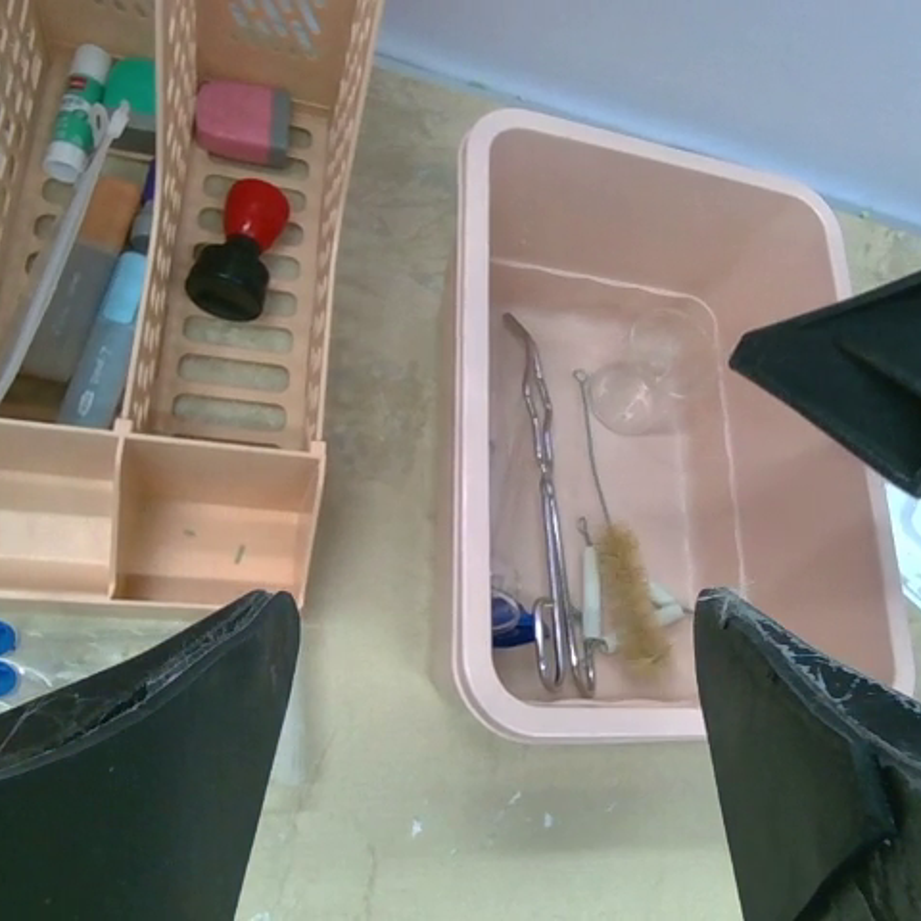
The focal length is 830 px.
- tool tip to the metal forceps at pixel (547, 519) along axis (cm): 22
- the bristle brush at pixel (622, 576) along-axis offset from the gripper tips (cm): 20
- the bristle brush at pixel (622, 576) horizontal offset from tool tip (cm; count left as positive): -6
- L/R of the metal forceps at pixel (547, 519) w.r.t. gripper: right
